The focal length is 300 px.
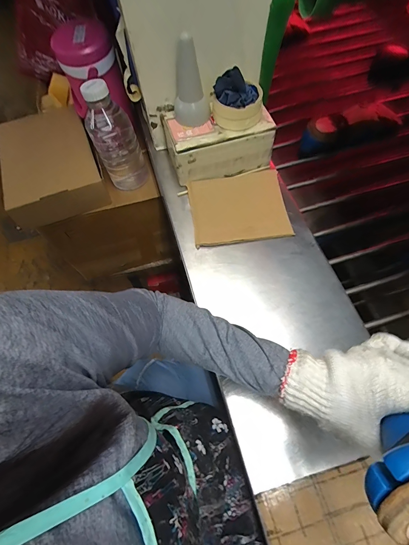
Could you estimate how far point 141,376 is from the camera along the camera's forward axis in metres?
0.524

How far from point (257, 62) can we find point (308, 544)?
0.727 metres

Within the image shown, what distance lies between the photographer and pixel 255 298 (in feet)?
1.590

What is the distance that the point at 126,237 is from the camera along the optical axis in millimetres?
800

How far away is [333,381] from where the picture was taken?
0.278 meters

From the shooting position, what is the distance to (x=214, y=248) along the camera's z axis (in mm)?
532

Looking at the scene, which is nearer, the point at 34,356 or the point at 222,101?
the point at 34,356

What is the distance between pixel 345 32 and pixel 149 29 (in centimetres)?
87.3

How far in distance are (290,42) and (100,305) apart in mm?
1108

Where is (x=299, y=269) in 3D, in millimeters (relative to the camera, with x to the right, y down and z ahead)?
(161, -5, 502)

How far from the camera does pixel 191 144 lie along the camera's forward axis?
21.14 inches

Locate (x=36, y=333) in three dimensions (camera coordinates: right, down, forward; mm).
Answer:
(-91, 33, 162)

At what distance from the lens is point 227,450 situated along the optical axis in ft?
1.378

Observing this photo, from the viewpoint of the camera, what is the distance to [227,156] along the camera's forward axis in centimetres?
56.5

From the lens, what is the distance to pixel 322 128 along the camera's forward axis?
0.639 metres

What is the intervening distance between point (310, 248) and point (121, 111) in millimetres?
505

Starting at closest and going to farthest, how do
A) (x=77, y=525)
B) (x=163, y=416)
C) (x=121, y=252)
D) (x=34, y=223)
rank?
(x=77, y=525), (x=163, y=416), (x=34, y=223), (x=121, y=252)

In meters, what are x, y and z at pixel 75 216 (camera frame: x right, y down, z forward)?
(-0.299, -0.131, 0.690)

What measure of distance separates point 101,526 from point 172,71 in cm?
62.9

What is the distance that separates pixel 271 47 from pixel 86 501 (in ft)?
2.234

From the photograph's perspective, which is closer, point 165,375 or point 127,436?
point 127,436

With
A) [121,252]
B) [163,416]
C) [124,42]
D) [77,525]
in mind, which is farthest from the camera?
[121,252]

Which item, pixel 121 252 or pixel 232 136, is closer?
pixel 232 136
